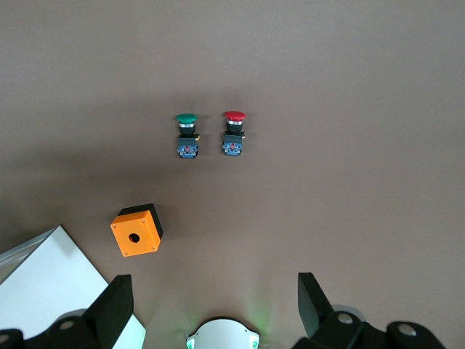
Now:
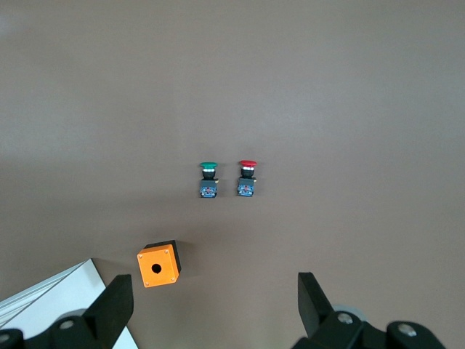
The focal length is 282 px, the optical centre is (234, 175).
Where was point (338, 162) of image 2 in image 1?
[344, 112]
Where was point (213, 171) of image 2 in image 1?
[193, 126]
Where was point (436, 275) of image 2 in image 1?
[433, 231]
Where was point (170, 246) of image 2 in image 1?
[147, 212]
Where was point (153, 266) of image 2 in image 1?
[130, 236]
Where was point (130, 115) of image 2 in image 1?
[79, 53]
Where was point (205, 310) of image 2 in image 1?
[192, 270]
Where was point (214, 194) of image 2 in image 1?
[195, 154]
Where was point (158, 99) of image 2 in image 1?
[113, 30]
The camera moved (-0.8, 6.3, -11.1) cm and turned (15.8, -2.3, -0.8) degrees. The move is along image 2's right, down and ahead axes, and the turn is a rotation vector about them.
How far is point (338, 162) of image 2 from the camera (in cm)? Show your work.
Match in image 1: (344, 112)
Lens distortion: small
With the camera's turn undone = (344, 112) rotated by (-15.8, 2.3, 0.8) degrees = (355, 192)
Shift in y = 192 − 162 = 30 px
Pixels from centre = 192 − 175 = 17 px
Depth = (focal length × move down − pixels from centre × move ahead) ÷ shift = (282 × 6.3 − 17 × (-11.1)) ÷ 30 = (1776.6 − (-188.7)) ÷ 30 = 1965.3 ÷ 30 = 65.5 cm
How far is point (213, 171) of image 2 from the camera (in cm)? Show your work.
Match in image 1: (193, 126)
Lens distortion: small
With the camera's turn undone = (193, 126) rotated by (-15.8, 2.3, 0.8) degrees = (205, 204)
Shift in y = 204 − 171 = 33 px
Pixels from centre = 204 − 175 = 29 px
Depth = (focal length × move down − pixels from centre × move ahead) ÷ shift = (282 × 6.3 − 29 × (-11.1)) ÷ 33 = (1776.6 − (-321.9)) ÷ 33 = 2098.5 ÷ 33 = 63.6 cm
